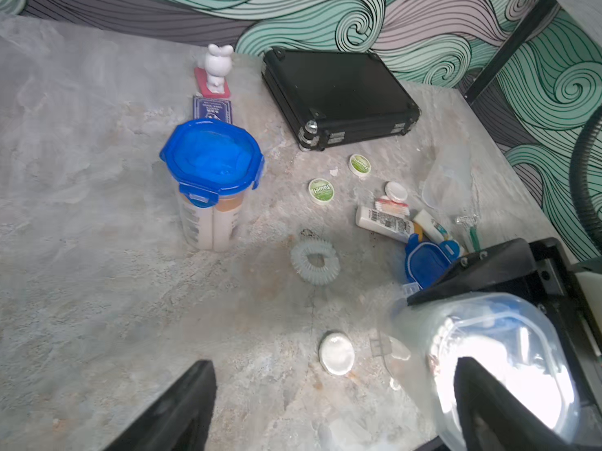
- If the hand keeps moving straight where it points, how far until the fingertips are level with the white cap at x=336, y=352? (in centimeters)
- 17.2 centimeters
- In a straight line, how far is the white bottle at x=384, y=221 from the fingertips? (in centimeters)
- 37.0 centimeters
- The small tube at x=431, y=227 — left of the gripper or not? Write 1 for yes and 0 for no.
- 0
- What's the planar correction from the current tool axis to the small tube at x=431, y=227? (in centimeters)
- right 17.5 centimeters and down 15.5 centimeters
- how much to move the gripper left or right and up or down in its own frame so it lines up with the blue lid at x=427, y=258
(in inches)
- right 5.9 inches and down 6.9 inches
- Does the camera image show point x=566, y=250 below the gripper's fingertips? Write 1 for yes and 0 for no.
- 0
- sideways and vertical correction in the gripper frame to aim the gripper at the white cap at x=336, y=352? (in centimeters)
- right 0.4 centimeters and down 21.7 centimeters
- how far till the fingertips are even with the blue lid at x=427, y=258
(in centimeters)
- 30.0 centimeters
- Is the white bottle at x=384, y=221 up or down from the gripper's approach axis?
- down
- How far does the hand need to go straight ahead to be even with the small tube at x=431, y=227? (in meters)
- 0.361 meters
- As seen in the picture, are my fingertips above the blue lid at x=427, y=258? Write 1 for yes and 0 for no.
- 0
